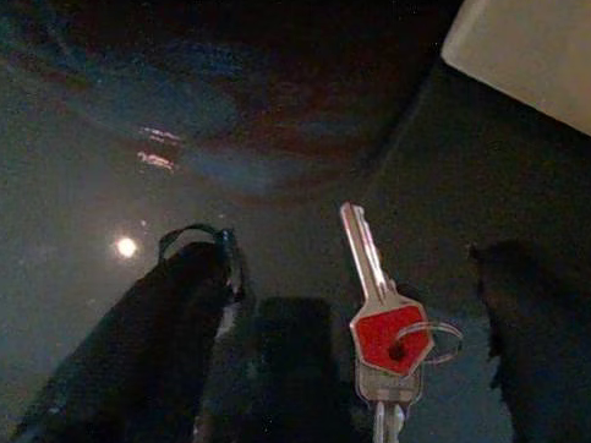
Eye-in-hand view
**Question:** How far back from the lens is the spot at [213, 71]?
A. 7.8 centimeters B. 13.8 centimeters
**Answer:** B

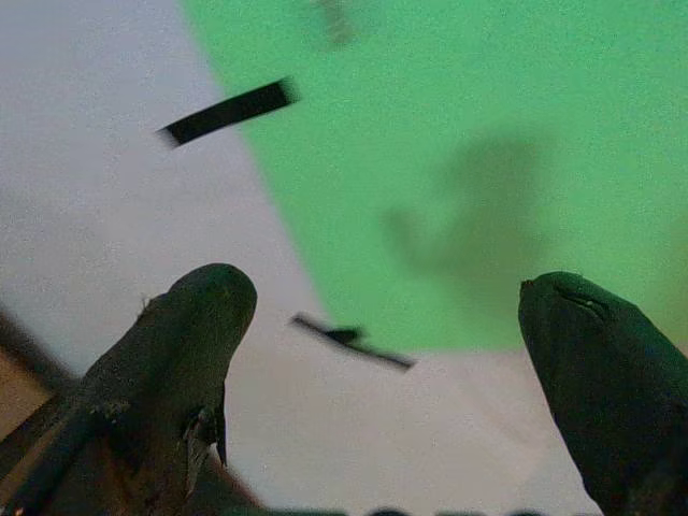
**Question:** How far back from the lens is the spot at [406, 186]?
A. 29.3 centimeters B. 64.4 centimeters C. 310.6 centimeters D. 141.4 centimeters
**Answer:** A

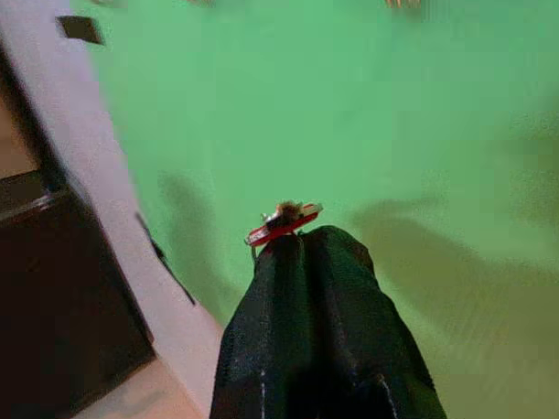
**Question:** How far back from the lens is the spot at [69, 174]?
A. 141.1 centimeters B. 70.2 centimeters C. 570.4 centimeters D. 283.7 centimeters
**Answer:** B

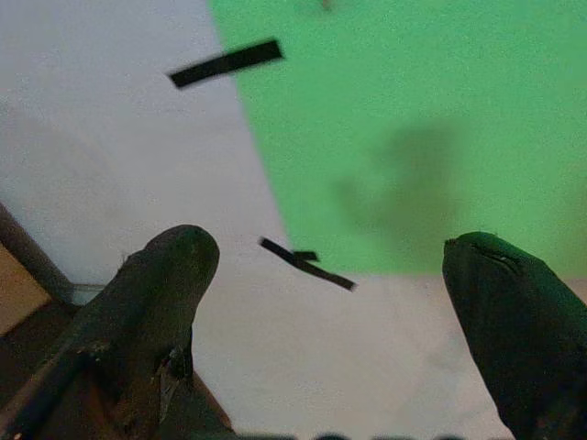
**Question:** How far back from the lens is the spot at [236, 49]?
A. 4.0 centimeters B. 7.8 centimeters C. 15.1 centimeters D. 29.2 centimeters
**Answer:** D

